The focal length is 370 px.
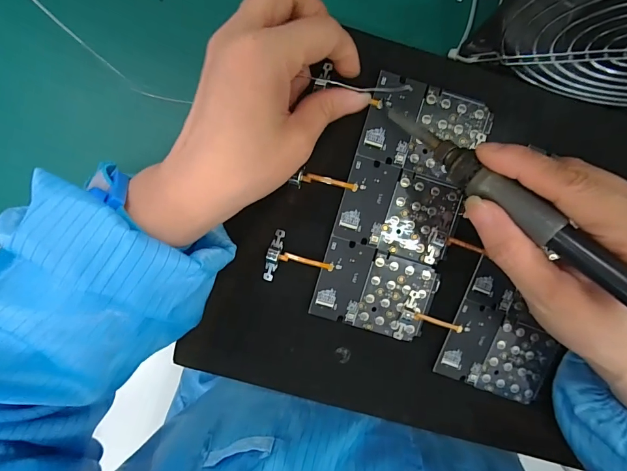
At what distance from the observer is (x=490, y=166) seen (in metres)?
0.177

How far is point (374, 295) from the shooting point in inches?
9.86

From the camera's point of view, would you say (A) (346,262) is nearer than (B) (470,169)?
No

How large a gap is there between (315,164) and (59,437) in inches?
8.80

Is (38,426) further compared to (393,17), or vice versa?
(393,17)

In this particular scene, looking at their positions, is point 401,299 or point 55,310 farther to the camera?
point 401,299

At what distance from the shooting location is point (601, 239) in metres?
0.153

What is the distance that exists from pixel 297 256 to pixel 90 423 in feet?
0.540

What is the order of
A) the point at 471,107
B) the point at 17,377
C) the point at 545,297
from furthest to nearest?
1. the point at 471,107
2. the point at 17,377
3. the point at 545,297

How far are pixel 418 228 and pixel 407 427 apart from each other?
0.485 ft

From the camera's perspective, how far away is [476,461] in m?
0.261

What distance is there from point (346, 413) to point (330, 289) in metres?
0.091

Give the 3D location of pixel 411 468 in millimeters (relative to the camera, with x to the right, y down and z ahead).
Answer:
(61, 144, 226)

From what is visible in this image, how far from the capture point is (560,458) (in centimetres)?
26.1

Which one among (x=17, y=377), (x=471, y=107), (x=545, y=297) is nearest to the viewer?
(x=545, y=297)

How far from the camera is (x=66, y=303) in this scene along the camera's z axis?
17.8 centimetres

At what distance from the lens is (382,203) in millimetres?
244

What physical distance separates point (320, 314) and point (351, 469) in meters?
0.093

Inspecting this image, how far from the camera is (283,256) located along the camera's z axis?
0.249 metres

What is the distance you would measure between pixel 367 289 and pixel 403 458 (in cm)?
10.8

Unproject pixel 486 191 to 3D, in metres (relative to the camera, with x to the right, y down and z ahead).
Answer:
(0.085, -0.022, 0.181)

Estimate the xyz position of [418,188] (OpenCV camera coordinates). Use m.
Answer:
(0.070, -0.031, 0.244)

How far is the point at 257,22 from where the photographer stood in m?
0.174
